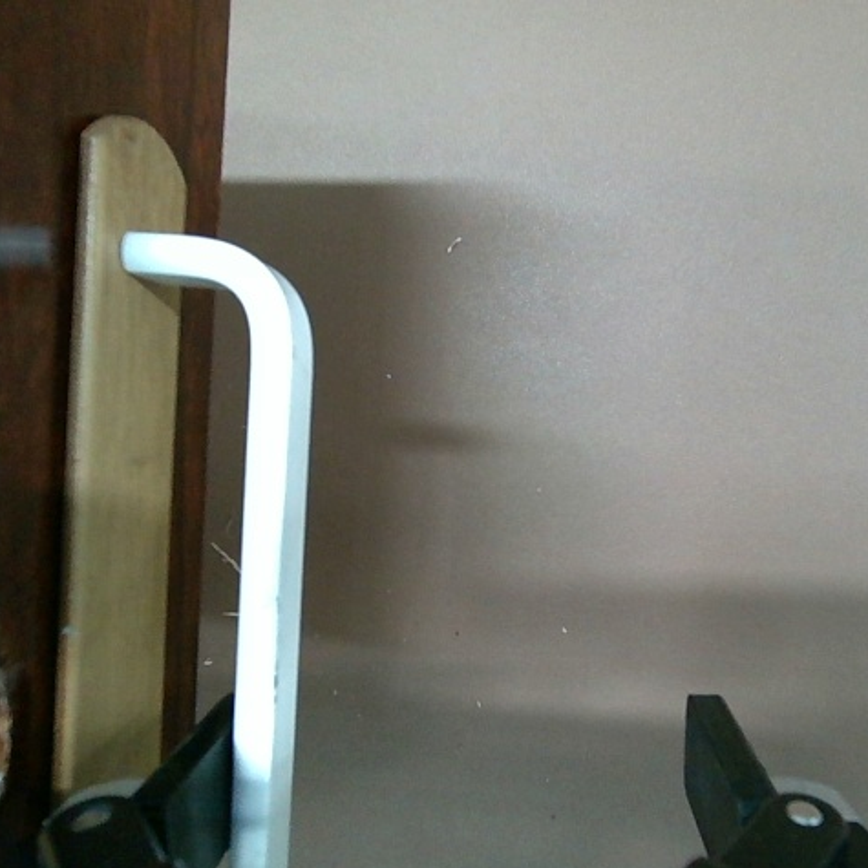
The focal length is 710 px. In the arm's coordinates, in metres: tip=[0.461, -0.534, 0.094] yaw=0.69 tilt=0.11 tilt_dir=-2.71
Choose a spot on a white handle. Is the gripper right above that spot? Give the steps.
White handle: at (269, 549)
Going straight down, the gripper lands at: (527, 596)
Offset right in the picture ~ -0.029 m
Offset up in the picture ~ 0.048 m
Picture right, in the arm's axes = (cos(yaw), sin(yaw)) = (cos(0.69), sin(0.69)) = (0.771, 0.637)
Picture up, in the arm's axes = (-sin(yaw), cos(yaw)) = (-0.637, 0.771)
Move = offset right * picture right + offset up * picture up = -0.029 * (0.771, 0.637) + 0.048 * (-0.637, 0.771) = (-0.053, 0.019) m
Target = tip + move = (0.461, -0.534) + (-0.053, 0.019) = (0.408, -0.515) m
Distance to move = sqrt((-0.053)**2 + 0.019**2) = 0.056 m
Lined up (within 0.02 m)? 0.056 >= 0.02, so no
